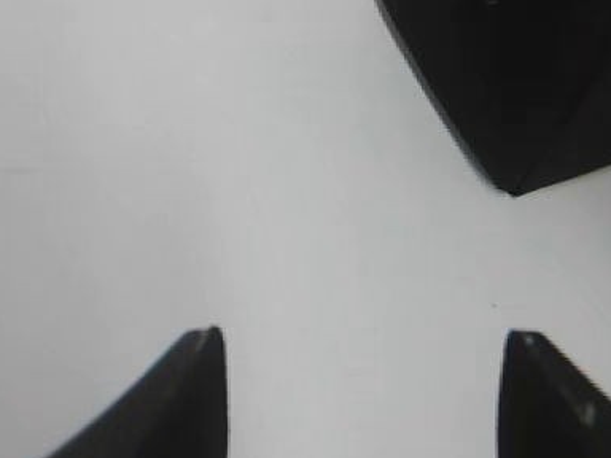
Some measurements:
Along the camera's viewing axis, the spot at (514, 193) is thirty-five centimetres out.
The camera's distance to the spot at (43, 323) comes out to thirty-two centimetres.
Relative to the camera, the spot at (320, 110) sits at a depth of thirty-eight centimetres.
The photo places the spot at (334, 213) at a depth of thirty-six centimetres.
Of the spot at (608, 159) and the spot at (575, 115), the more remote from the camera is the spot at (608, 159).
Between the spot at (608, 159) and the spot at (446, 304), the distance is ten centimetres.
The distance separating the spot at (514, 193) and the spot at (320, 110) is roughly ten centimetres.
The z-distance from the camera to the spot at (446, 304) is thirty-four centimetres.
